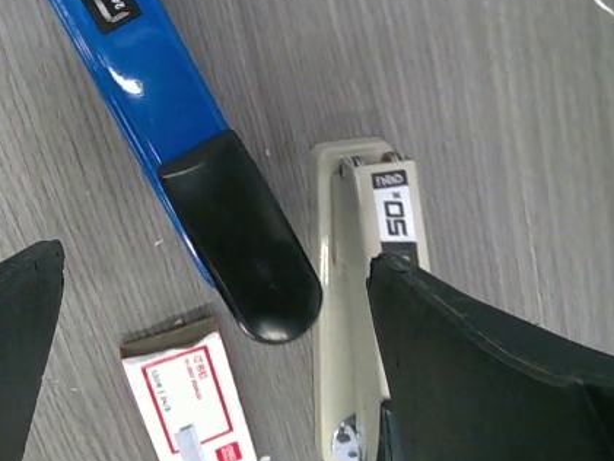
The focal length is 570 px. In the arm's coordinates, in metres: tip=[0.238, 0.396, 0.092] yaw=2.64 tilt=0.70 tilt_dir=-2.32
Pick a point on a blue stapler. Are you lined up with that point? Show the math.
Blue stapler: at (216, 196)
Going straight down, the gripper lands at: (207, 246)
Error right in the picture ≈ 0.003 m
Error up in the picture ≈ 0.013 m
Picture right, in the arm's axes = (cos(yaw), sin(yaw)) = (cos(2.64), sin(2.64)) = (-0.877, 0.481)
Picture up, in the arm's axes = (-sin(yaw), cos(yaw)) = (-0.481, -0.877)
Move = error right × picture right + error up × picture up = 0.003 × (-0.877, 0.481) + 0.013 × (-0.481, -0.877) = (-0.009, -0.010) m
Goal = tip + move = (0.238, 0.396) + (-0.009, -0.010) = (0.229, 0.386) m
Distance to move = √((-0.009)² + (-0.010)²) = 0.013 m
Lined up (within 0.02 m)? 0.013 < 0.02, so yes
